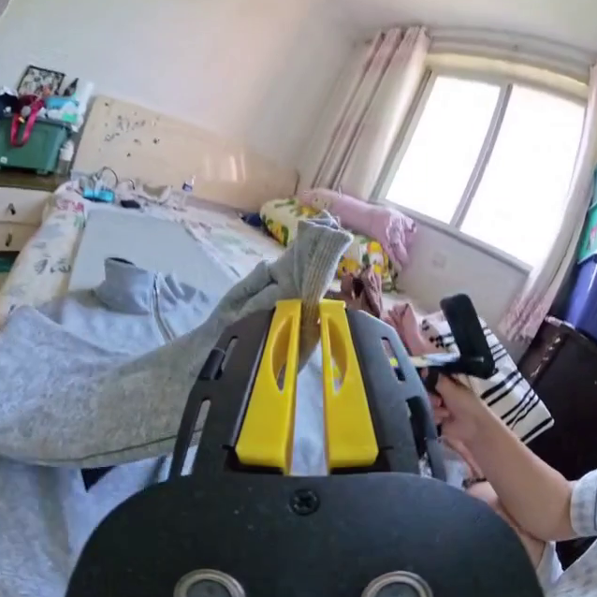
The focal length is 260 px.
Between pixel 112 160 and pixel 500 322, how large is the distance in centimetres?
276.8

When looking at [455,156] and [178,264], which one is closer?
[178,264]

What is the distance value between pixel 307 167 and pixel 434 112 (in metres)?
1.320

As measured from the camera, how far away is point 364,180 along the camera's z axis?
195.5 centimetres

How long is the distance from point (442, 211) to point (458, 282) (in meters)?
0.630

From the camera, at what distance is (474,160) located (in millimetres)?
1572

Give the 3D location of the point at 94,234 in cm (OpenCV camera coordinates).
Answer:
(-68.9, -21.0, 71.3)

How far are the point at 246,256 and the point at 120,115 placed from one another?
1.488 meters

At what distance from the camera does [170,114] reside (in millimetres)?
1535

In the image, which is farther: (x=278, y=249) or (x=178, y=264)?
(x=278, y=249)

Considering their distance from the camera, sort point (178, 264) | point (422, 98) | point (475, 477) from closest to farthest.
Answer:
point (475, 477) < point (178, 264) < point (422, 98)

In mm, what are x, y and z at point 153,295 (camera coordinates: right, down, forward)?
(-296, -6, 492)

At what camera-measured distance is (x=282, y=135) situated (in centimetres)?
219.9

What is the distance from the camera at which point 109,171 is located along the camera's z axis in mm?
1200

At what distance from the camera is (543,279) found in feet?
3.422

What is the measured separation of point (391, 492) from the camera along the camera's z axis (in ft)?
0.148

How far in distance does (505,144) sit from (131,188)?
8.580ft

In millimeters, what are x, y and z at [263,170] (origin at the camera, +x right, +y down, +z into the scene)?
(-338, -1188, 2271)

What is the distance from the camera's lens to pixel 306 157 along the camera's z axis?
2.409 metres

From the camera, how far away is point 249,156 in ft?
6.952

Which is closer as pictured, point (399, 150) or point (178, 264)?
point (178, 264)

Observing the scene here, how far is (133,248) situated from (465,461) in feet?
3.341

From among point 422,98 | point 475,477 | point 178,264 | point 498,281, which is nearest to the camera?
point 475,477
